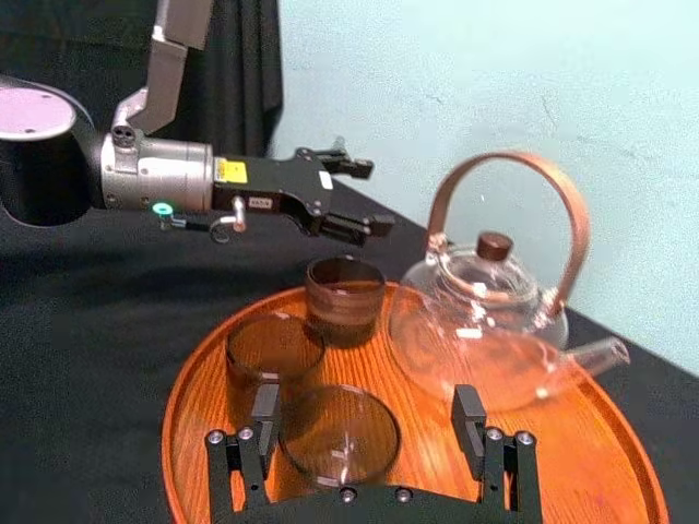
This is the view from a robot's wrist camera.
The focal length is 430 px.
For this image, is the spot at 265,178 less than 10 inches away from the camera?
No
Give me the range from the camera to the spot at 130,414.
11.7 inches
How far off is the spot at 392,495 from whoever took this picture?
4.8 inches
